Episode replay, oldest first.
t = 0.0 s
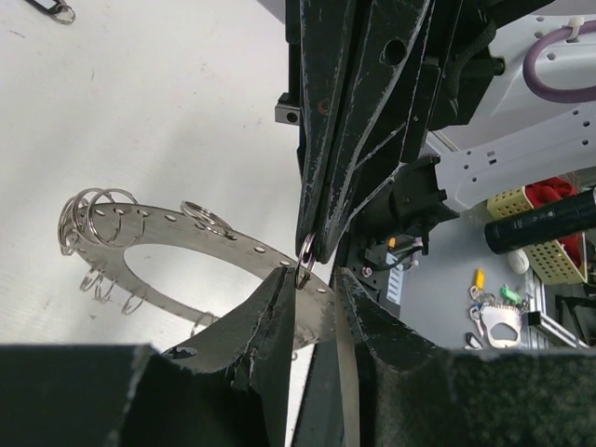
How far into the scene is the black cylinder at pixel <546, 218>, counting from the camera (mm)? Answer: 716 millimeters
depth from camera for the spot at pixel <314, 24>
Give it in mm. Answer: 154 millimeters
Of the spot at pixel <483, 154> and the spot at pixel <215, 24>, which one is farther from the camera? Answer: the spot at pixel <215, 24>
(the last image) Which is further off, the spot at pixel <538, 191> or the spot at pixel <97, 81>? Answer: the spot at pixel <538, 191>
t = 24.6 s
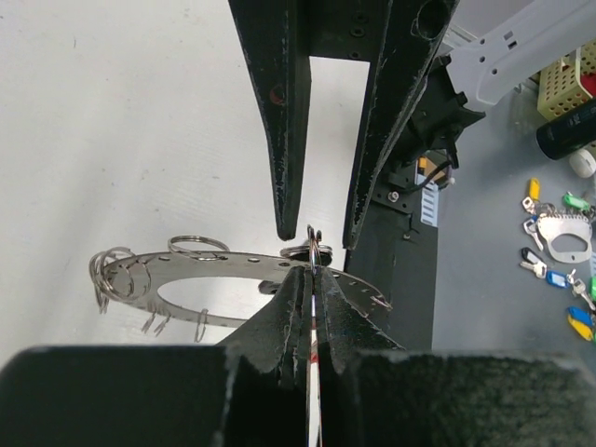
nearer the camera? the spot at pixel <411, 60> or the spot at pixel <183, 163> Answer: the spot at pixel <411, 60>
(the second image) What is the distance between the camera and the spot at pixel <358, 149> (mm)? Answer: 130 millimeters
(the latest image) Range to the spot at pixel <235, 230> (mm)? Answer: 433 millimeters
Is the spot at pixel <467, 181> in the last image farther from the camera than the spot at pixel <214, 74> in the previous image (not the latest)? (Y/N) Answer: Y
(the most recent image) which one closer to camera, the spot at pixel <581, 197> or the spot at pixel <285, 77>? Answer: the spot at pixel <285, 77>
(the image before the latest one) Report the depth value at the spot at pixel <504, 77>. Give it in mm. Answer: 299 millimeters
